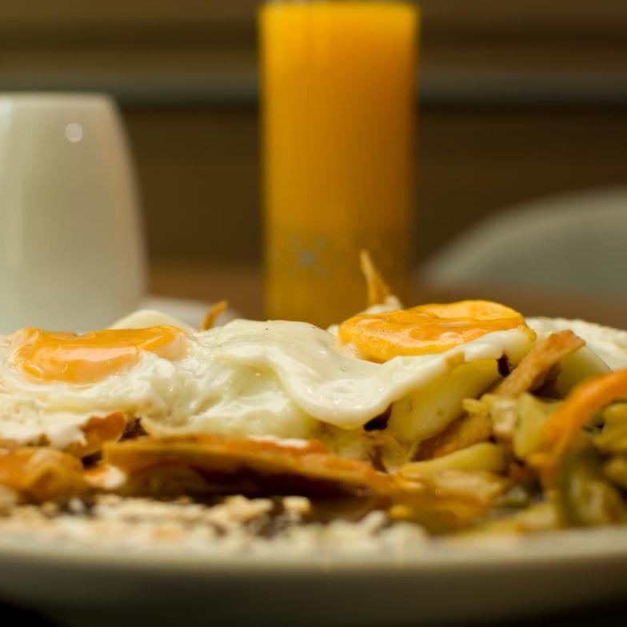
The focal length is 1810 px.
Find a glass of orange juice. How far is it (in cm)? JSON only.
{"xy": [336, 133], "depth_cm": 74.0}
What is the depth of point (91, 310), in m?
0.66
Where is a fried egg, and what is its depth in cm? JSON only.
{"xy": [224, 371], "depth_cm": 48.0}
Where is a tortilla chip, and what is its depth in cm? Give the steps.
Pixel: (237, 469)
Endpoints: (105, 460), (391, 478)
Size in the image = sqrt((391 - 105)**2 + (478 - 460)**2) = 287 px
True size ~ 7.1 cm
Distance from the camera = focal length * true size / size in the image = 1810 * 7.1 / 287 = 44.8 cm
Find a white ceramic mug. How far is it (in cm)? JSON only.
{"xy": [28, 217], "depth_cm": 66.1}
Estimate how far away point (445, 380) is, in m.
0.47
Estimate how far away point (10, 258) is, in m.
0.66
